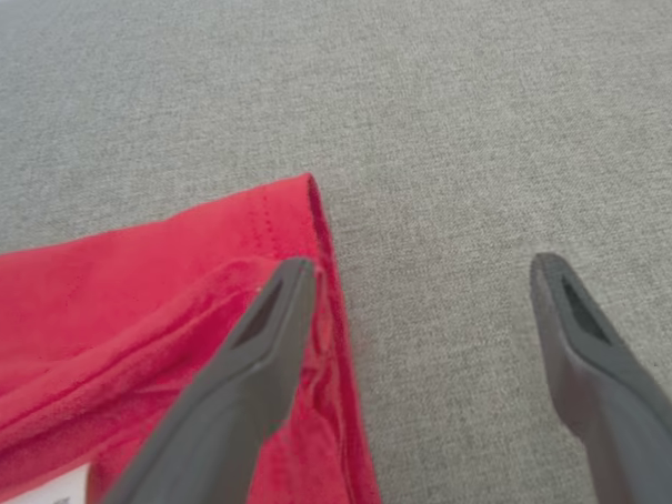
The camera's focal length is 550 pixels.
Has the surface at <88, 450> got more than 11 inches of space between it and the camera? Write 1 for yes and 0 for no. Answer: 0
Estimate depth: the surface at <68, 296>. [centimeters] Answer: 17.4
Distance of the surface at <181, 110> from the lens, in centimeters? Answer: 21.8
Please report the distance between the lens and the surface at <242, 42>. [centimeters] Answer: 24.4
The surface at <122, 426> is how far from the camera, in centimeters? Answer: 14.8
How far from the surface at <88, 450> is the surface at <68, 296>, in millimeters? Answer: 49
